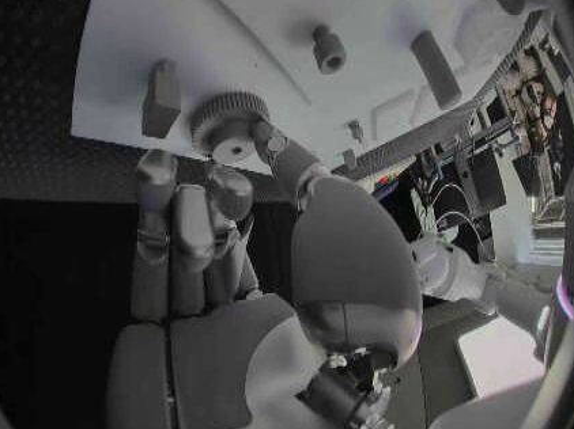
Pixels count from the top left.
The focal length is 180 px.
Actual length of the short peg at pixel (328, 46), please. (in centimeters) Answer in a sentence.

Measured end to end, the short peg at pixel (328, 46) is approximately 1.8 cm.

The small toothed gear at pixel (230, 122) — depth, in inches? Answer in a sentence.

The depth of the small toothed gear at pixel (230, 122) is 4.6 in.

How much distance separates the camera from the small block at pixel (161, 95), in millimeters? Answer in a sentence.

The depth of the small block at pixel (161, 95) is 66 mm.

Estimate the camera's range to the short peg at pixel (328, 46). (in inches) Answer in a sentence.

The short peg at pixel (328, 46) sits 2.4 in from the camera.

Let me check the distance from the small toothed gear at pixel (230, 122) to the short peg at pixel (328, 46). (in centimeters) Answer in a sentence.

Taking depth into account, the small toothed gear at pixel (230, 122) and the short peg at pixel (328, 46) are 7.2 cm apart.

